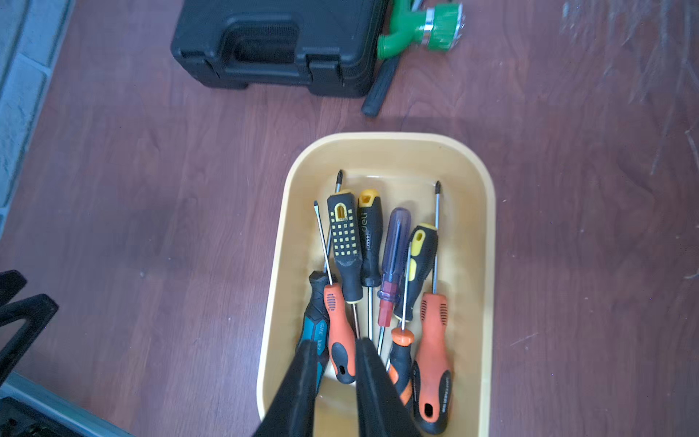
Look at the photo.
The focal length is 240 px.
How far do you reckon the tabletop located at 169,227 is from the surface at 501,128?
39.6 cm
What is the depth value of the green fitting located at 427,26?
25.0 cm
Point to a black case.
272,48
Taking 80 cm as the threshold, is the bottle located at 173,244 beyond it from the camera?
not in view
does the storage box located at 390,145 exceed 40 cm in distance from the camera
no
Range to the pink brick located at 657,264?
no pink brick in view
